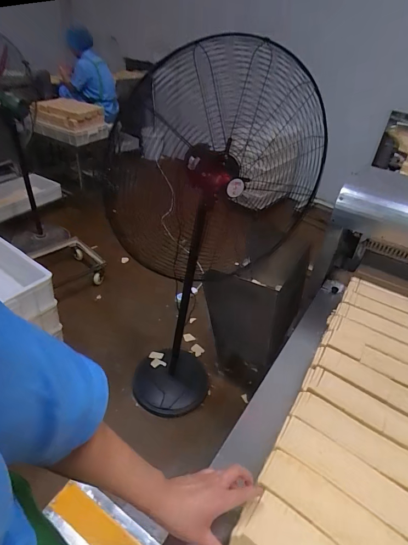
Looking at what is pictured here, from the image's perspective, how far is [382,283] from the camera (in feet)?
3.832

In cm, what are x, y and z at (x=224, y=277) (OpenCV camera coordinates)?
(9.2, 2.4, 154.8)

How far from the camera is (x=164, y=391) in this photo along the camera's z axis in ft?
5.836

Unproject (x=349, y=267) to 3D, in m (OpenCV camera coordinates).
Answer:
(0.605, -0.022, 1.399)

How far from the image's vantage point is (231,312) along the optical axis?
66.88 inches

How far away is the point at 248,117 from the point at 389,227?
57.5 centimetres

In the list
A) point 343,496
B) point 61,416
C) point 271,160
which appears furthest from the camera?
point 271,160

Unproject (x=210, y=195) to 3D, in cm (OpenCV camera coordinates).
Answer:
(2.4, -27.2, 119.3)

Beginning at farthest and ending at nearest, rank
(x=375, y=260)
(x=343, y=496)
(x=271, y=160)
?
(x=375, y=260) → (x=271, y=160) → (x=343, y=496)

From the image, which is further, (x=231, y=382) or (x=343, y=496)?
(x=231, y=382)

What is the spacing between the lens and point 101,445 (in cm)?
40.0

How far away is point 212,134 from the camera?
1024mm

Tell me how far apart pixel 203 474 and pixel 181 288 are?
1803 mm

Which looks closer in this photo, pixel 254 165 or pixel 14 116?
pixel 254 165

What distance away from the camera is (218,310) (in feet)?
5.609

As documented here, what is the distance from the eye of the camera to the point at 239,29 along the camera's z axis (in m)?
0.842

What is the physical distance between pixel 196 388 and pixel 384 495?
1369mm

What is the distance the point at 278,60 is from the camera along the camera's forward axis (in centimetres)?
100.8

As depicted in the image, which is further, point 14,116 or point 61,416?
point 14,116

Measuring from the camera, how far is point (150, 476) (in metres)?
0.429

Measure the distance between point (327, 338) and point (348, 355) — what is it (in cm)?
7.0

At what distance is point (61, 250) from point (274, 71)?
7.112 feet

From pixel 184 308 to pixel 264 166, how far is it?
1313mm
